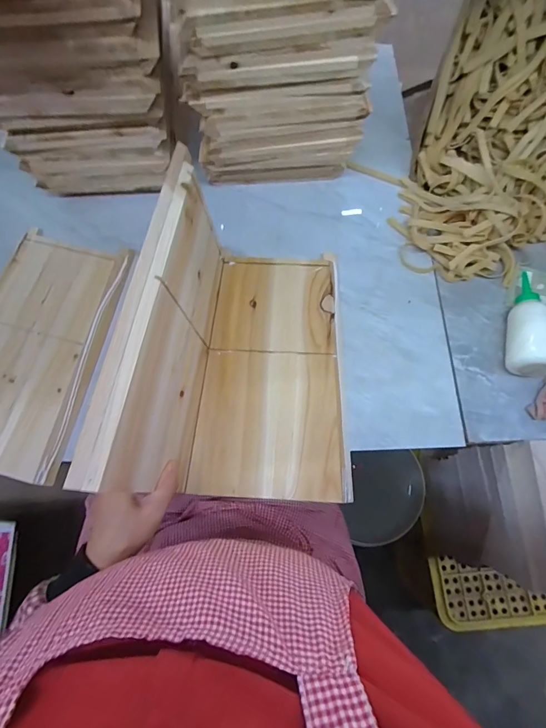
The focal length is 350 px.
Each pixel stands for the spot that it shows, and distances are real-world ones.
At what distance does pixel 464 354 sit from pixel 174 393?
42.0 centimetres

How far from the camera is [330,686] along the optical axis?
0.193m

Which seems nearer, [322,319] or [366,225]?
[322,319]

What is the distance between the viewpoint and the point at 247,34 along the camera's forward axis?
387 millimetres

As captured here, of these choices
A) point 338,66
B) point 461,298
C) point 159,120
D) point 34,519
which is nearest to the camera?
point 338,66

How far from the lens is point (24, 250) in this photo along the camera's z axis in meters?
0.585

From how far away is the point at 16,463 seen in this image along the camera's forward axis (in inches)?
19.26

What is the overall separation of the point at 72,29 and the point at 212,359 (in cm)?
40.2

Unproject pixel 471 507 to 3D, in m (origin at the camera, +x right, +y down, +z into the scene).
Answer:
(0.352, 0.255, 0.629)

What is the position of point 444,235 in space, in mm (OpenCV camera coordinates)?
(264, -197, 545)

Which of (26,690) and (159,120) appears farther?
(159,120)

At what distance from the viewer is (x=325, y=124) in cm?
50.8

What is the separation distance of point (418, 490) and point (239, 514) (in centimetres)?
43.2

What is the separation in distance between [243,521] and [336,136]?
0.603 meters

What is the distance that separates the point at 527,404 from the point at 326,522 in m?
0.345

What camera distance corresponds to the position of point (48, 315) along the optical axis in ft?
1.798

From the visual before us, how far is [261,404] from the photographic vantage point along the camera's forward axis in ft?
1.642

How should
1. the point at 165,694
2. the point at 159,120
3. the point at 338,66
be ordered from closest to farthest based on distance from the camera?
the point at 165,694
the point at 338,66
the point at 159,120

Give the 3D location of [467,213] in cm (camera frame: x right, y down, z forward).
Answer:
(29.7, -23.0, 54.2)

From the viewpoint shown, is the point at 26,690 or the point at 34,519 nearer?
the point at 26,690

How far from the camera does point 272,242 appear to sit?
597 millimetres

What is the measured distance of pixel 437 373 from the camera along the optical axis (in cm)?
52.4

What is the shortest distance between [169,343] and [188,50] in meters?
0.339
